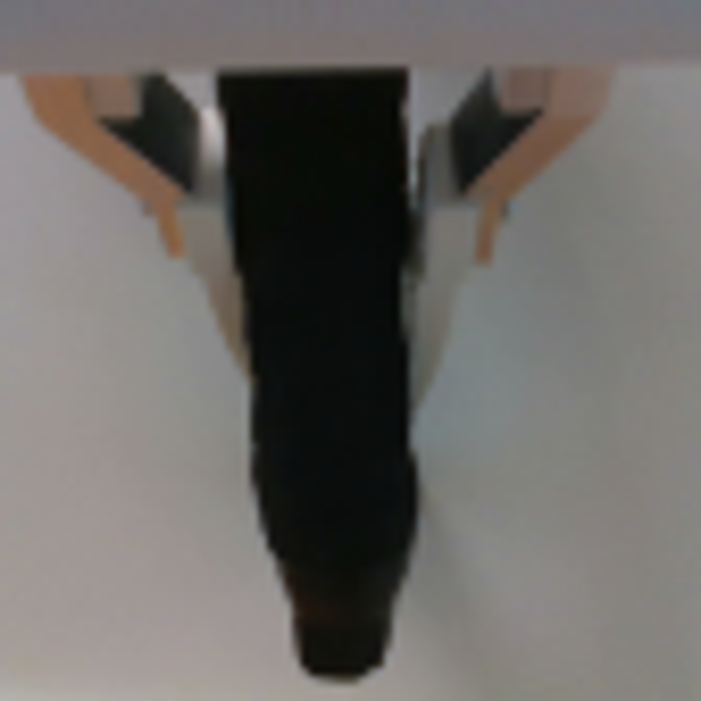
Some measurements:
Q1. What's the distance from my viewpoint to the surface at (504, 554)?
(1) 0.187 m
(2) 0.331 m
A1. 2

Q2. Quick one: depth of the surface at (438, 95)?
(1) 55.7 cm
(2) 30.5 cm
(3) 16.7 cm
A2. 2

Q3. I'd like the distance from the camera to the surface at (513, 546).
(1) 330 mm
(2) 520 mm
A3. 1

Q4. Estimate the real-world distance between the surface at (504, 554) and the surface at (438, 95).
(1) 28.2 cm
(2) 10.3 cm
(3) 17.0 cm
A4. 3

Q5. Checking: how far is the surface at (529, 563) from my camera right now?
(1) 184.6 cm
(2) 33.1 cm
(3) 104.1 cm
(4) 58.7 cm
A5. 2

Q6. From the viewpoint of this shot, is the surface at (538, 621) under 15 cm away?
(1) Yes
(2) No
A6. 2

